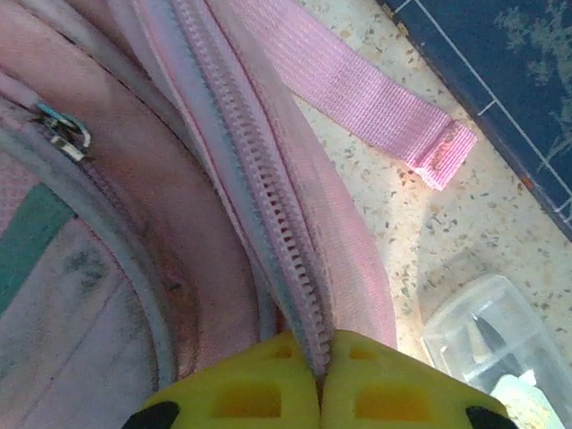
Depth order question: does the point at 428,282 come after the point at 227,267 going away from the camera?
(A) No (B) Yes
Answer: B
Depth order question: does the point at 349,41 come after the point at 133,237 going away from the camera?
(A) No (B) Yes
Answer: B
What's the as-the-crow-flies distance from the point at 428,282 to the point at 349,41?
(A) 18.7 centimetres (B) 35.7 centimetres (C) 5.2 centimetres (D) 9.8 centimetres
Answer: D
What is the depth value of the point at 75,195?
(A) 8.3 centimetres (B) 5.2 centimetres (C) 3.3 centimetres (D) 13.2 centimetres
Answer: D
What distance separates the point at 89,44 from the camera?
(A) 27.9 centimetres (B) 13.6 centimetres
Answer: B
